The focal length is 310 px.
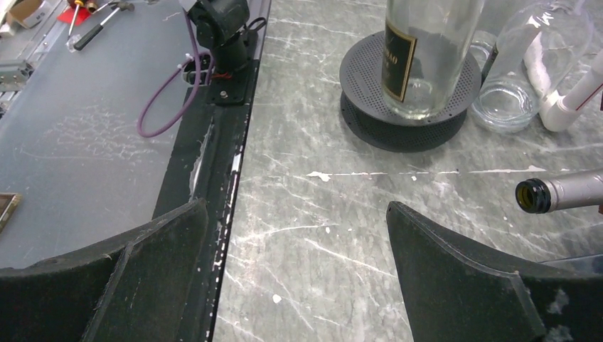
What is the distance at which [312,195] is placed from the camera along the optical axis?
17.31 inches

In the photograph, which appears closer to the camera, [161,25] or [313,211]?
[313,211]

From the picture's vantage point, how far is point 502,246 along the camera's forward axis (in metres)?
0.375

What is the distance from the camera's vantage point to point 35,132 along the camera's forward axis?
57.0cm

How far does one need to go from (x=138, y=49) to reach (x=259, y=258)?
54.7cm

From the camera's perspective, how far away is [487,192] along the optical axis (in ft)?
1.353

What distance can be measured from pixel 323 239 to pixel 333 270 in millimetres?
42

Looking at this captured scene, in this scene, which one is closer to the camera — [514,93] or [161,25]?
[514,93]

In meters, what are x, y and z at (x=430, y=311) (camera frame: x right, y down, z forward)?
(0.039, 0.044, 0.096)

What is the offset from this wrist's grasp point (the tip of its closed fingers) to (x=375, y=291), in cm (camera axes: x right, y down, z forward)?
(8.8, 12.6, 21.7)

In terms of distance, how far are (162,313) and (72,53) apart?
807 millimetres

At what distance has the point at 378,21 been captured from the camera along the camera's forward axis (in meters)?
0.618

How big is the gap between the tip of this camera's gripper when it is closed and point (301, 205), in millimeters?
286

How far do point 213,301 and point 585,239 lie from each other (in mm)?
459

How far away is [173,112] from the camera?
1.806 feet

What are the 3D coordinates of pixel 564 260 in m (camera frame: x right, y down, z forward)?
(0.295, 0.104, 0.350)

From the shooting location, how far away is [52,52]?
69.4cm

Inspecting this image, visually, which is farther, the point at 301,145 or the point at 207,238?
the point at 301,145

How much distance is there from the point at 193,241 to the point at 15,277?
0.081 m

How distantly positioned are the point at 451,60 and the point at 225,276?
356 mm

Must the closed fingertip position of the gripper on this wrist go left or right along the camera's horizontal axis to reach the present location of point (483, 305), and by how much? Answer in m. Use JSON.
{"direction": "right", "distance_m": 0.045}

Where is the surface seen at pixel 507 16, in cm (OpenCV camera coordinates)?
(30.4, -23.2, 46.3)

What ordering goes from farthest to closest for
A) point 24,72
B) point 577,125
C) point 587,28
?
point 24,72 > point 577,125 > point 587,28

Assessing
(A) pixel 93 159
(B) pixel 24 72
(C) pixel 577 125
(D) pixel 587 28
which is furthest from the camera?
(B) pixel 24 72

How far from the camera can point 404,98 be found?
1.087 ft

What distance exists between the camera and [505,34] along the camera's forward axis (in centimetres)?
38.2

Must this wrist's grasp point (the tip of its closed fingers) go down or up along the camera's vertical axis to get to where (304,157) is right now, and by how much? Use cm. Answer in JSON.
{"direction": "up", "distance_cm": 3.8}
